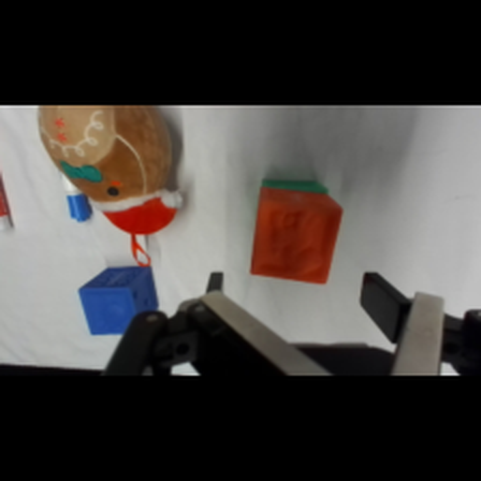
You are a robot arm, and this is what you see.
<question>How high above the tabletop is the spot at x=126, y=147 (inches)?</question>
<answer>2.7 inches</answer>
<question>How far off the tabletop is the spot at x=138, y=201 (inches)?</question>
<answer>2.1 inches</answer>
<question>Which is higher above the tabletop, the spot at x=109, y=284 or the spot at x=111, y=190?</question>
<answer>the spot at x=111, y=190</answer>
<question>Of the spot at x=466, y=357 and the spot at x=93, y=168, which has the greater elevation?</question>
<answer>the spot at x=466, y=357</answer>
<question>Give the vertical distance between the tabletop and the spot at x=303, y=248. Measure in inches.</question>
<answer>3.7 inches</answer>
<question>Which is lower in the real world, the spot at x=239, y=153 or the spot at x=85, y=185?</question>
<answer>the spot at x=239, y=153</answer>
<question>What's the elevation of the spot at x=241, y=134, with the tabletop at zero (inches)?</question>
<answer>0.0 inches</answer>
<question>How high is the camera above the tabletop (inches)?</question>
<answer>10.3 inches</answer>
